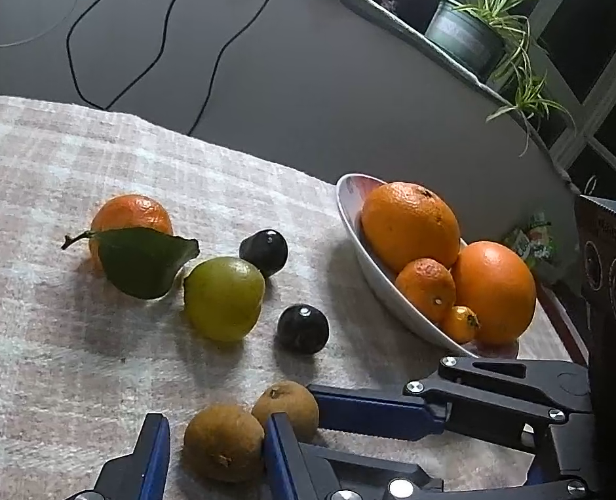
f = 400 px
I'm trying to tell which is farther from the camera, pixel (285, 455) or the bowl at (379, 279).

bowl at (379, 279)

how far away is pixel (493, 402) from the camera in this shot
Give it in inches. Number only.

5.5

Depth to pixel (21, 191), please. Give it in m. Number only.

0.164

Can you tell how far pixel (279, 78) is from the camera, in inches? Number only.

22.4

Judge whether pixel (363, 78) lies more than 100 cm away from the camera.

no

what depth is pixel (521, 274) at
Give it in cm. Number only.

25.1

